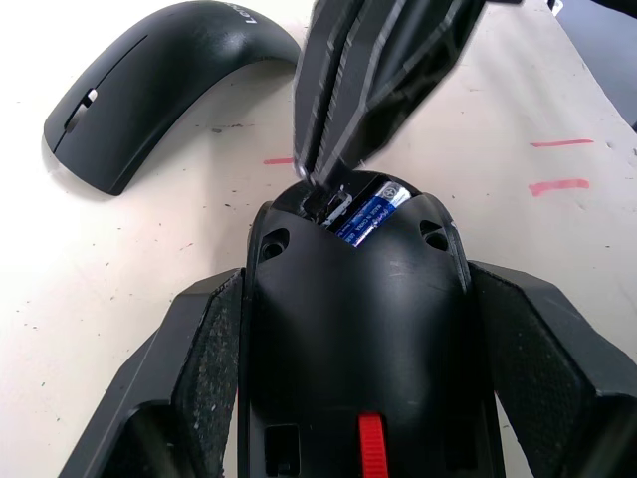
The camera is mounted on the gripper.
3D distance between pixel (602, 139) and pixel (84, 266) (meters) = 0.197
pixel (584, 90) depth (from camera) (meters) = 0.168
farther from viewpoint pixel (78, 365) vs pixel (602, 139) = pixel (602, 139)
pixel (84, 266) distance from lens (meters) = 0.127
pixel (540, 184)/pixel (211, 304) farther from lens = pixel (540, 184)
measured depth of pixel (143, 198) (meters) = 0.141
